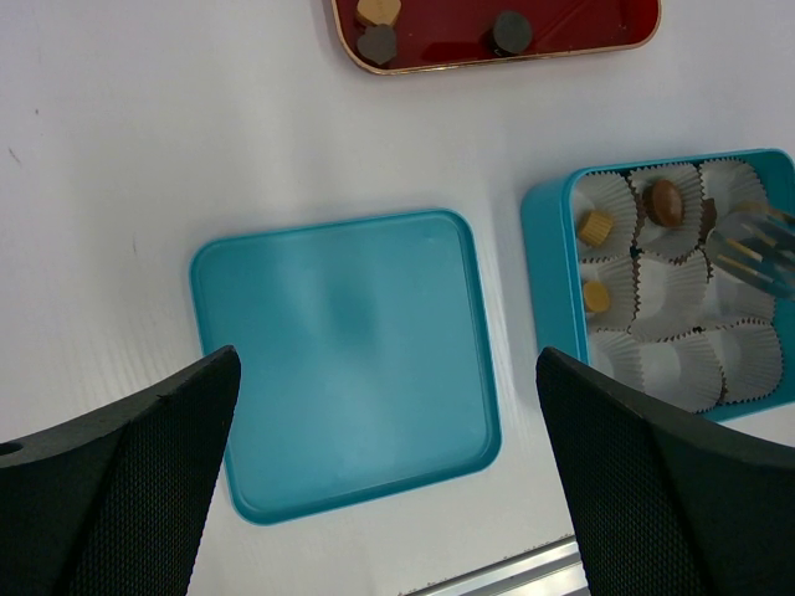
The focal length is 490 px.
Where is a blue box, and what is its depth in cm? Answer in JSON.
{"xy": [548, 224], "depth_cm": 32.0}
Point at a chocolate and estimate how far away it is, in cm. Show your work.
Position in the image: (663, 204)
Opposite edges: (663, 179), (663, 226)
Span in pixels = 226 − 179 = 47 px
Physical span ≈ 3.5 cm
Distance = focal length × physical span / span in pixels = 490 × 3.5 / 47 = 36.5 cm
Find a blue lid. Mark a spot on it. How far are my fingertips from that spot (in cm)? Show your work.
Where the fingertips would meet: at (387, 360), depth ≈ 14.9 cm
Blue lid: at (352, 319), depth ≈ 32.7 cm
Ahead = object depth − fingertip depth = 32.7 − 14.9 = 17.8 cm
Right of the fingertips ≈ -2.8 cm
Down from the fingertips ≈ -0.5 cm
Distance = √(ahead² + right² + down²) = √(17.8² + (-2.8)² + (-0.5)²) = 18.0 cm
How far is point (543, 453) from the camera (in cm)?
36.5
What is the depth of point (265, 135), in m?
0.309
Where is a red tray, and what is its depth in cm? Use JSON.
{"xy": [442, 34], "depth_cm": 32.9}
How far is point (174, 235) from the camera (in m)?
0.298
